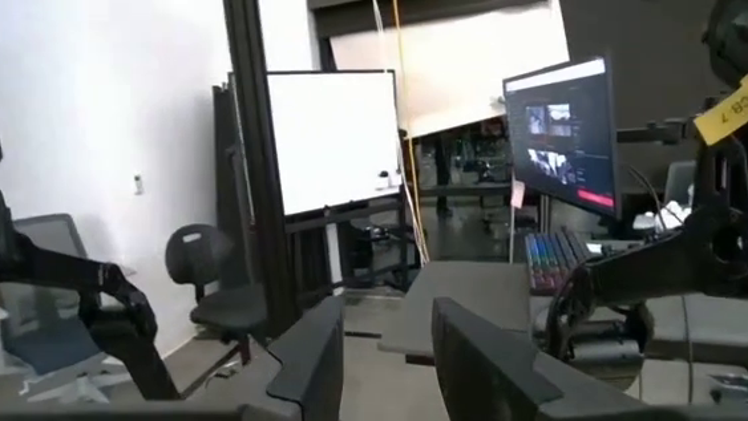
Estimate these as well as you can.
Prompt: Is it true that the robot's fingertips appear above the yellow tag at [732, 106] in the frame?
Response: No.

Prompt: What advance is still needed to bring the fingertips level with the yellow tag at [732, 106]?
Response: Approximately 11.4 cm.

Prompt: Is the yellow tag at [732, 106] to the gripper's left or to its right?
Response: Right.

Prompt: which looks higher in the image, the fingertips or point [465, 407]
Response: The fingertips.

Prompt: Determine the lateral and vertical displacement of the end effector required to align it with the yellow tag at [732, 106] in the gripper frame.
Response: Right 16.9 cm, up 4.4 cm.

